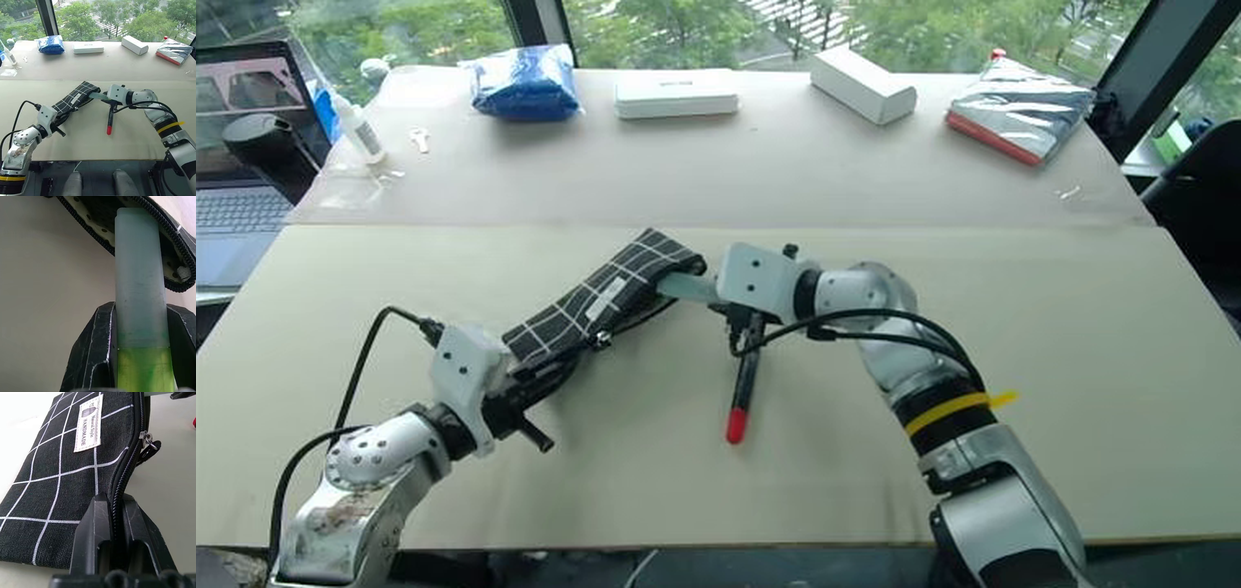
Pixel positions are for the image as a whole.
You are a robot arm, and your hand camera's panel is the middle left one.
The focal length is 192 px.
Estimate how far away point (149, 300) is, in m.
0.09
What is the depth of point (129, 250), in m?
0.09
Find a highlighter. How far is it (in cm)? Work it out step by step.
Position in the image: (140, 278)
Opposite edges: (116, 307), (166, 306)
Span in pixels = √((166 − 116)² + (307 − 306)²) = 50 px
Actual span ≈ 2.3 cm
Depth = focal length × actual span ÷ span in pixels = 192 × 2.3 ÷ 50 = 8.8 cm
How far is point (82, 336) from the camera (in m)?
0.07
